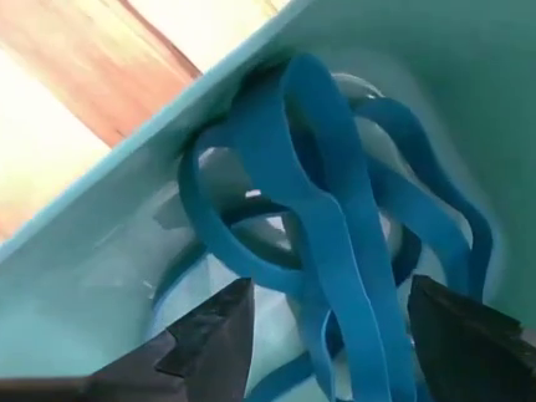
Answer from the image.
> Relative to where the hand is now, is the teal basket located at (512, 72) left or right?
That's right.
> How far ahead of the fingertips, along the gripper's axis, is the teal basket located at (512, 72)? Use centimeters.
3.2 cm from the fingertips.
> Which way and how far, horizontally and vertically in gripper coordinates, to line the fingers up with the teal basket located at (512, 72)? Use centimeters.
Shift 5.3 cm right and 5.6 cm up.
